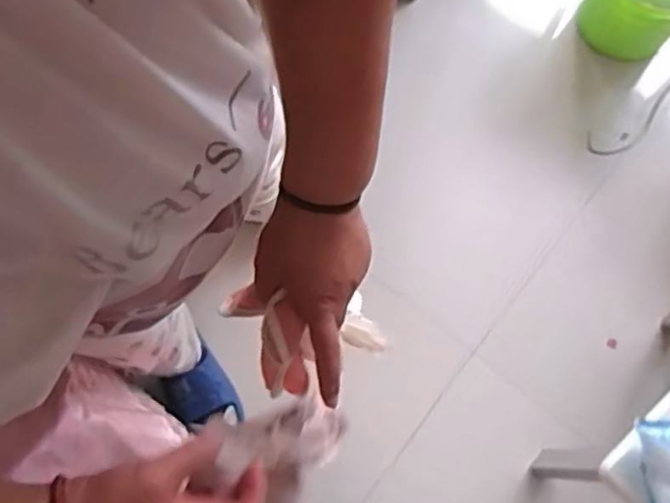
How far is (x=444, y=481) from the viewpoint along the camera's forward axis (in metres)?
1.335

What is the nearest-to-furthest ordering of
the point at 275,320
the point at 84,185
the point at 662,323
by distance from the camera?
the point at 84,185 → the point at 275,320 → the point at 662,323

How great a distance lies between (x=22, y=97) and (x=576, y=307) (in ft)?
4.376

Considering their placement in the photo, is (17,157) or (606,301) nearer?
(17,157)

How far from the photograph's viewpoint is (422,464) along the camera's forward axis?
4.395 ft

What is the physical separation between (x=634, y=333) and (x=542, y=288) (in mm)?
200

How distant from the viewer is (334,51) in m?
0.383

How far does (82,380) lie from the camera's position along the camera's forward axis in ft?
2.933

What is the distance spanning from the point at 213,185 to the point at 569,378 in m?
1.173

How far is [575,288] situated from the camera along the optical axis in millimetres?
1406

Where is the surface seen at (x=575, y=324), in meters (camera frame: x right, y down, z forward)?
(0.487, 0.148, 1.368)

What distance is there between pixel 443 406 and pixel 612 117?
74.1 cm

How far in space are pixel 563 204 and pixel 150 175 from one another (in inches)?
54.37

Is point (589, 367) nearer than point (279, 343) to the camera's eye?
No

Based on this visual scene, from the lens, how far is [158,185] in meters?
0.264

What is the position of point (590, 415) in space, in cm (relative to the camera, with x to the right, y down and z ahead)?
(47.4, 30.4, 125.5)

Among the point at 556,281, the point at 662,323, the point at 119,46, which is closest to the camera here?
the point at 119,46

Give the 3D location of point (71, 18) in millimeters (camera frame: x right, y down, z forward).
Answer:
(-76, -67, 188)

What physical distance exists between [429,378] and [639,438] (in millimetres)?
526

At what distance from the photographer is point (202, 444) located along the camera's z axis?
0.460m

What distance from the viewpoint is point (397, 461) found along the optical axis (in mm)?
1339

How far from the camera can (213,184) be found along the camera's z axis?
0.290 m
